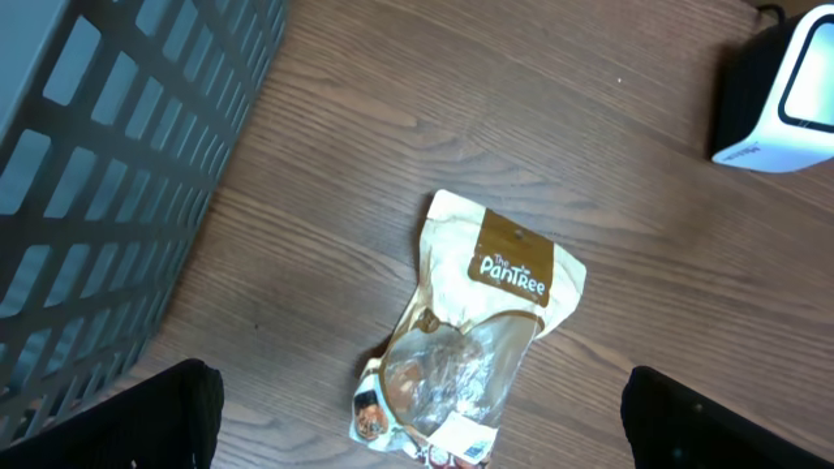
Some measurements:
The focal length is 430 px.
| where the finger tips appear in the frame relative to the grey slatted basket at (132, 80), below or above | below |
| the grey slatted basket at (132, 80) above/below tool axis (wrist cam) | up by 5.5 centimeters |
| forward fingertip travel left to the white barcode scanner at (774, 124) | 28.9 centimeters |
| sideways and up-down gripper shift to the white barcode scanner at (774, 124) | right by 30.0 centimeters, up by 0.1 centimeters |
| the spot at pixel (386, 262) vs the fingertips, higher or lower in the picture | higher |
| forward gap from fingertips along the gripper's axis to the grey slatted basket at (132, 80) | 10.1 centimeters |
